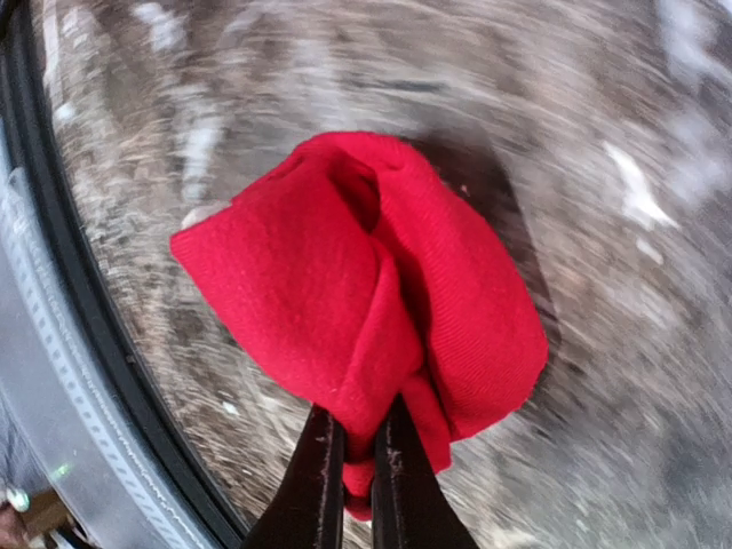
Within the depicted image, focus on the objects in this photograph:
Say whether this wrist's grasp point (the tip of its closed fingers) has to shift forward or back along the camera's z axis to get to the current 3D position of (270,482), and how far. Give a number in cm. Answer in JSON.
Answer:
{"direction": "forward", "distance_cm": 5.7}

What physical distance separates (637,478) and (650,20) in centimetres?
10.8

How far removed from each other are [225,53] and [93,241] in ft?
0.337

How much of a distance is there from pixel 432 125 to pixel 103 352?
0.183 metres

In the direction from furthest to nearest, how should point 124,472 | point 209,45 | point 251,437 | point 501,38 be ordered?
point 124,472
point 251,437
point 209,45
point 501,38

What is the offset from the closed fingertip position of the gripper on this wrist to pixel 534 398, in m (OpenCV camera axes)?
(0.041, -0.001, 0.002)

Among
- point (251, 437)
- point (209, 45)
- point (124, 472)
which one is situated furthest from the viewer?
point (124, 472)

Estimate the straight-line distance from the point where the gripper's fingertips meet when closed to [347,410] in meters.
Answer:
0.014

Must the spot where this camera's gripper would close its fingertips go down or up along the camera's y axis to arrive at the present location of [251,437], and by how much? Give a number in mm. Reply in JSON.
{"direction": "down", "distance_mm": 29}

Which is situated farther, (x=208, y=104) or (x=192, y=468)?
(x=192, y=468)

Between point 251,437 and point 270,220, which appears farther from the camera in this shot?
point 251,437

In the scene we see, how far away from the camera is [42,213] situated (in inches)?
6.18

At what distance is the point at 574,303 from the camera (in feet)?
0.238

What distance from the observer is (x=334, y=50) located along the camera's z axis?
0.076m

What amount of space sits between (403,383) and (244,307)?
0.034 m

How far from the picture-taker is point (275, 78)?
0.276 feet

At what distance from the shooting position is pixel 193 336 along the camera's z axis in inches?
4.98

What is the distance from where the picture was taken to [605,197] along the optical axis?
0.209 feet

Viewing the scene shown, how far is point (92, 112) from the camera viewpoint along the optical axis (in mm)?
117

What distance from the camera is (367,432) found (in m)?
0.070

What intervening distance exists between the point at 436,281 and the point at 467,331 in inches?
0.41

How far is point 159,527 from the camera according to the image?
221mm

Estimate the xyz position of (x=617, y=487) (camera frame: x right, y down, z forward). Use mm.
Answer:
(71, 57, 79)

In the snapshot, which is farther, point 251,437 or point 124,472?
point 124,472

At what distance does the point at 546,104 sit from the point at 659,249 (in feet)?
0.120

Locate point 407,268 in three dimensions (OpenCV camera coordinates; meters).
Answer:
(0.010, -0.001, 0.071)

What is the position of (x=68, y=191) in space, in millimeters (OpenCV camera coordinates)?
(-127, -37, 139)
